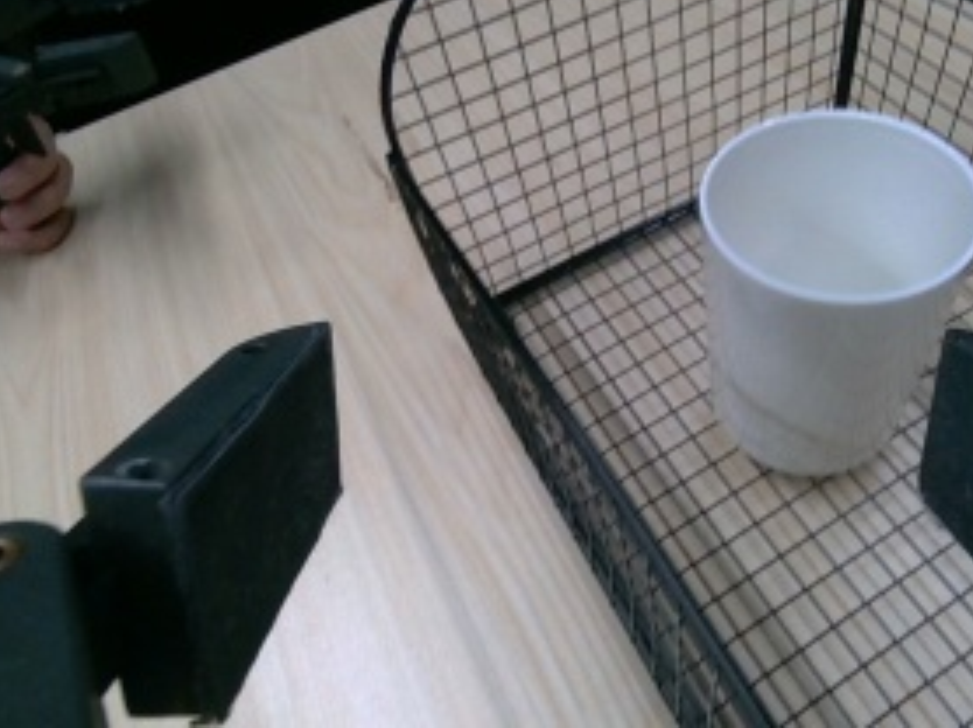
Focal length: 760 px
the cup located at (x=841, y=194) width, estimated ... 6.1 centimetres
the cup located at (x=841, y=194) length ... 11.2 centimetres
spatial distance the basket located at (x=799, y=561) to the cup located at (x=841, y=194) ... 12.0 centimetres
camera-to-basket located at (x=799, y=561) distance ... 24.8 centimetres
